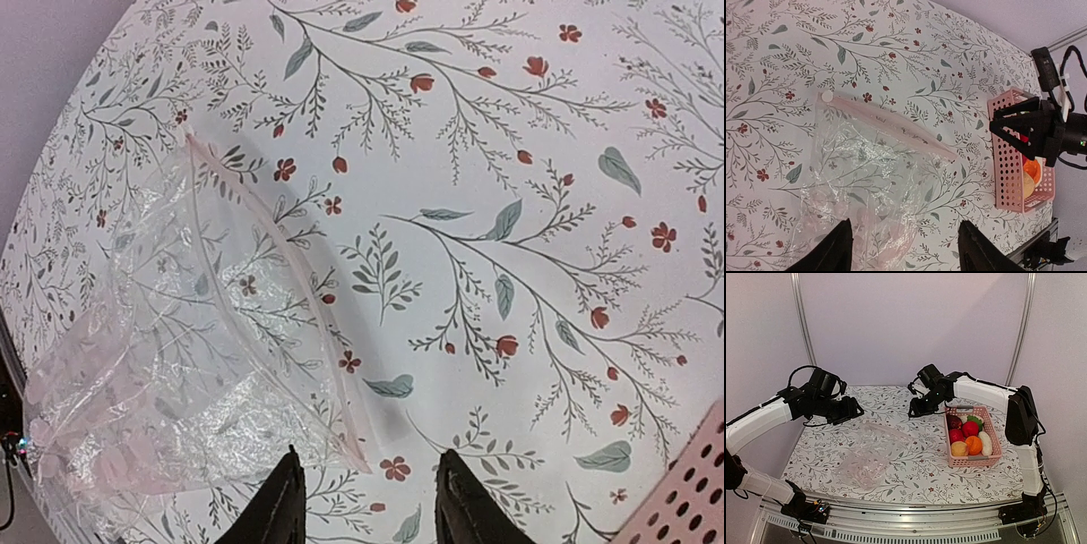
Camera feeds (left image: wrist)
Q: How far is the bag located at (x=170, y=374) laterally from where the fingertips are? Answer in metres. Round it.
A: 0.15 metres to the left.
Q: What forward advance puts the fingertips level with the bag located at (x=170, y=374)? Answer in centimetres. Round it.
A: Around 14 centimetres.
